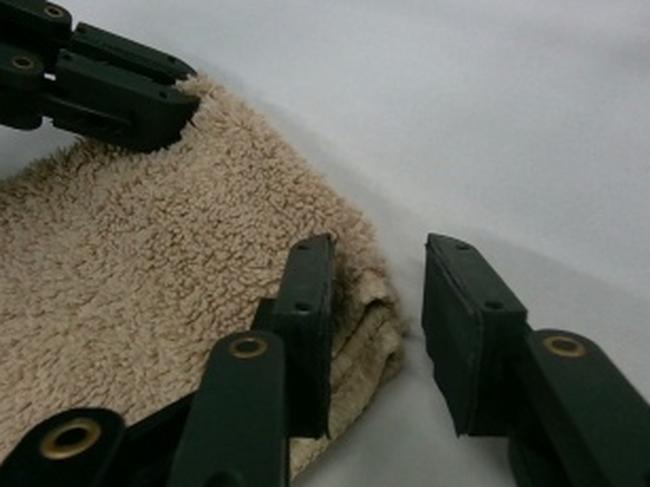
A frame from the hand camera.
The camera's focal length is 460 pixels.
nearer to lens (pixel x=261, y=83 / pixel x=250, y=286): Pixel x=250, y=286
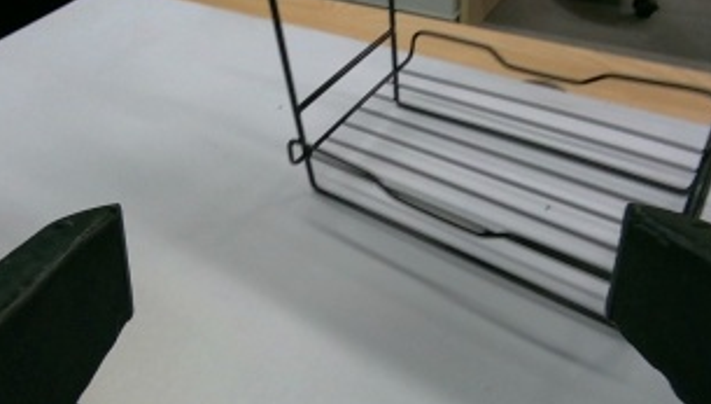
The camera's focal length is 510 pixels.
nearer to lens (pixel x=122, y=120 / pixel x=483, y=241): Pixel x=483, y=241
